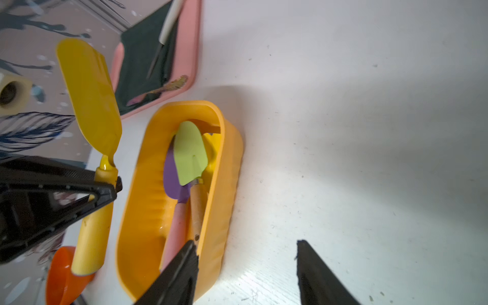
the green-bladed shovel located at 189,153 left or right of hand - left
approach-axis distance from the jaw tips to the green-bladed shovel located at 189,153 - 16.4 centimeters
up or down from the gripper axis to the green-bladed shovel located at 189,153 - down
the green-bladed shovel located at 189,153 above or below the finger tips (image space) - above
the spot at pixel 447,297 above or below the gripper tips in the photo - below
